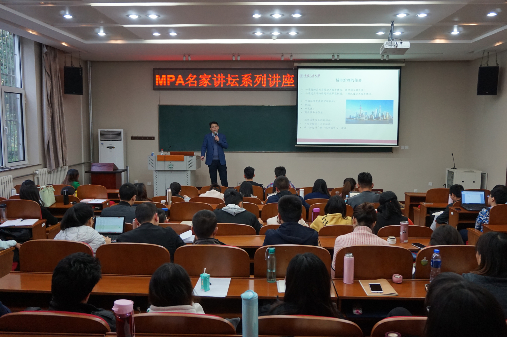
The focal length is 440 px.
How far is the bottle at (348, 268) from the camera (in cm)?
275.3
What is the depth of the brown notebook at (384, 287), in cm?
269.0
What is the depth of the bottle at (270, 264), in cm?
276.9
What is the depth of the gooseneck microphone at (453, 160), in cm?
1013.2
